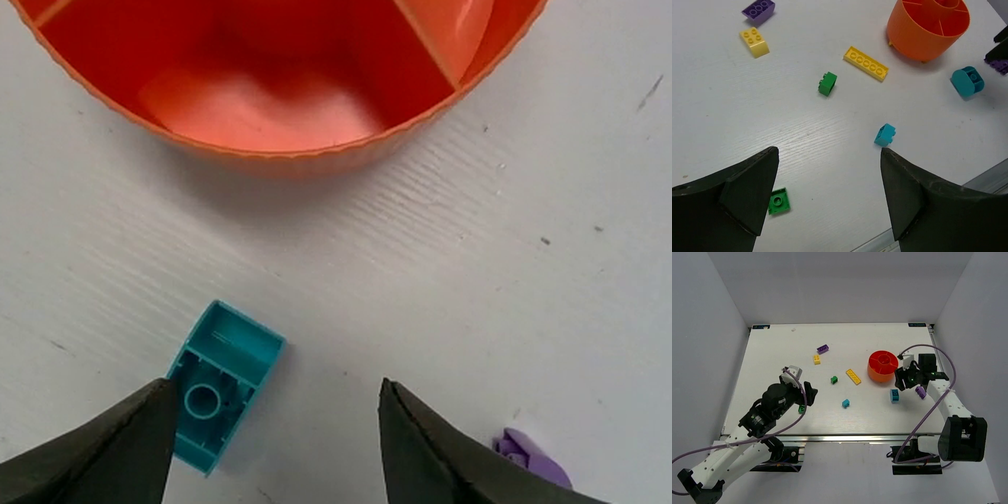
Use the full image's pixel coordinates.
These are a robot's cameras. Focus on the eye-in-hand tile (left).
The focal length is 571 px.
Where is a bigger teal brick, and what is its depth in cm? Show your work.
Pixel: (221, 384)
Opposite edges: (172, 363), (249, 409)
Size in the image = sqrt((249 - 172)^2 + (409 - 363)^2) = 90 px
Actual size: about 3.2 cm
Depth = focal length * actual size / size in the image = 571 * 3.2 / 90 = 20.3 cm
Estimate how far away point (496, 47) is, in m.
0.145
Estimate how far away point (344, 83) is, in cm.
21.0
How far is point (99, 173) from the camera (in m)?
0.233
